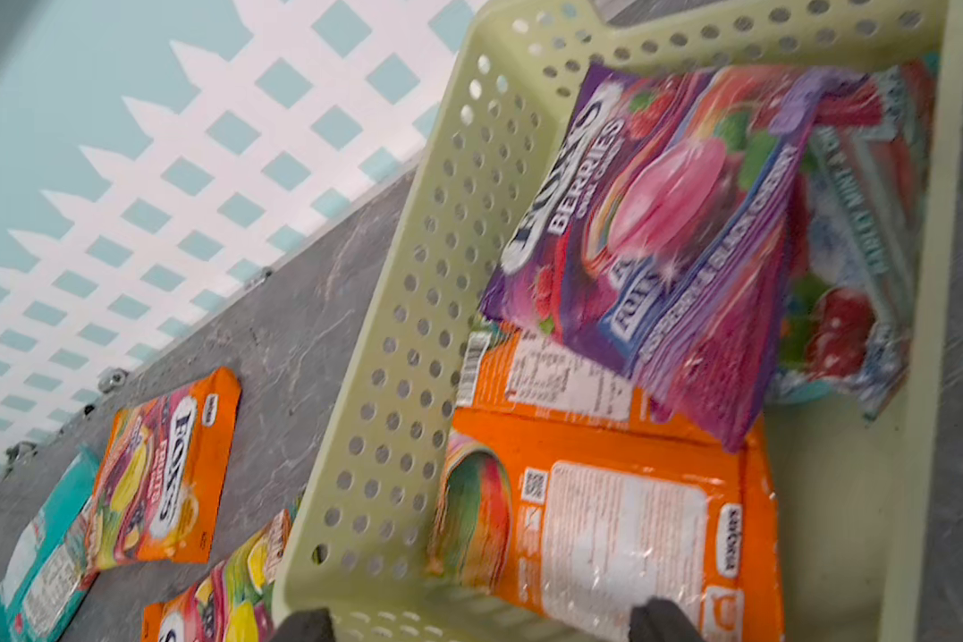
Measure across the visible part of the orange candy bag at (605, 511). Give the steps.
True size ≈ 14.8 cm
Edges: (447, 449), (779, 581)
Apparent size = sqrt((779 - 447)^2 + (581 - 449)^2) = 357 px
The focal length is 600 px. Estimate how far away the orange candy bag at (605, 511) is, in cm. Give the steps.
Distance from the camera = focal length * true size / apparent size = 600 * 14.8 / 357 = 24.9 cm
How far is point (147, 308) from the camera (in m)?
0.602
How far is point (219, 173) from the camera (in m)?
0.490
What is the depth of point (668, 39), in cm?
29.1
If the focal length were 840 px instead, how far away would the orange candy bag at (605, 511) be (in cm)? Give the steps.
Distance from the camera = focal length * true size / apparent size = 840 * 14.8 / 357 = 34.8 cm
